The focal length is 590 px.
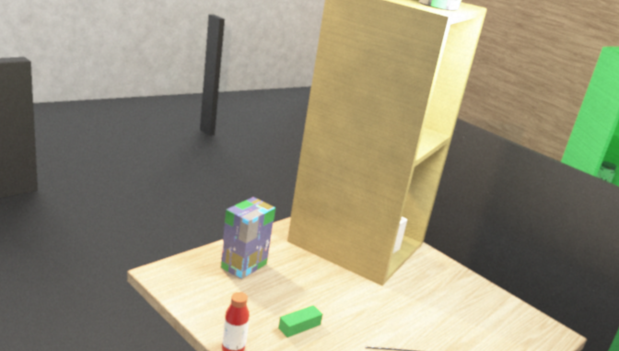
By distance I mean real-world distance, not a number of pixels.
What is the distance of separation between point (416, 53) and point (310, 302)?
58.0 cm

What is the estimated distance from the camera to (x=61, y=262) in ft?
8.123

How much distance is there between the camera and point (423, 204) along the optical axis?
5.081ft

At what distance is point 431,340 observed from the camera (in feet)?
4.091

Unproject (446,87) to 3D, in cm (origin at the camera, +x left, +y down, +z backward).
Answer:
(-33.2, -21.2, -142.4)

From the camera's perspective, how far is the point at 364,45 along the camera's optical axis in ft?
4.081

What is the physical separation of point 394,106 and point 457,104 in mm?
250

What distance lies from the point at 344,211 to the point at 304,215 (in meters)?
0.116

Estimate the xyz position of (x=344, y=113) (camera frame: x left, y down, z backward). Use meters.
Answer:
(-0.079, -0.137, -1.317)

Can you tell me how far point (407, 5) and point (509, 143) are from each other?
67.1 cm

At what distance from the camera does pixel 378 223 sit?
4.445 ft

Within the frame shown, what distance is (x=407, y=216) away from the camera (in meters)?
1.585

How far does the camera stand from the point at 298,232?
4.884 ft

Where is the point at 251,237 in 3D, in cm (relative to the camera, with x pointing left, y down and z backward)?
(12.7, 13.6, -131.3)

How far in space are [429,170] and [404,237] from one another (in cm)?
20.7

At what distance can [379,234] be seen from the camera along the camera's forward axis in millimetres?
1361

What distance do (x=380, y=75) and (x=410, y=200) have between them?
442mm

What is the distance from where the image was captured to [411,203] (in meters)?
1.567
